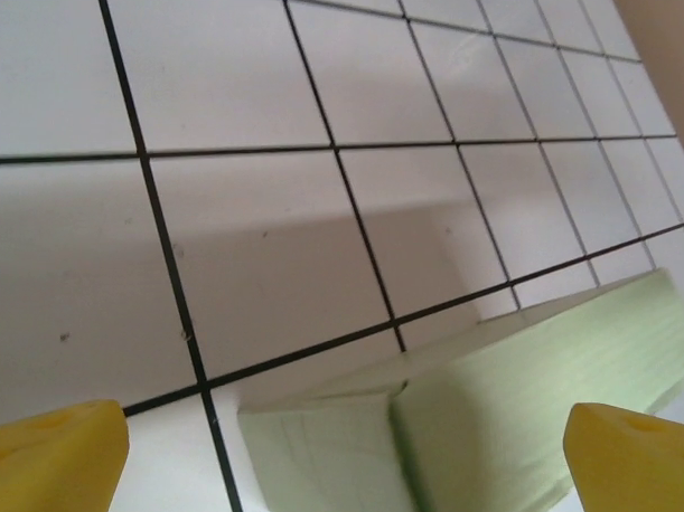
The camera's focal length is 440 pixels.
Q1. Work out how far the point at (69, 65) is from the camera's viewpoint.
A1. 18.4 centimeters

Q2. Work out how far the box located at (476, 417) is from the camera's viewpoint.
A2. 10.3 centimeters

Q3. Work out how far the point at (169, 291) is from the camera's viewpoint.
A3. 17.6 centimeters

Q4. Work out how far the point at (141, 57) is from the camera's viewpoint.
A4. 20.2 centimeters

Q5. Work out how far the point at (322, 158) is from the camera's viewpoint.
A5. 23.8 centimeters

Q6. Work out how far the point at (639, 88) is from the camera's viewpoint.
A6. 50.8 centimeters

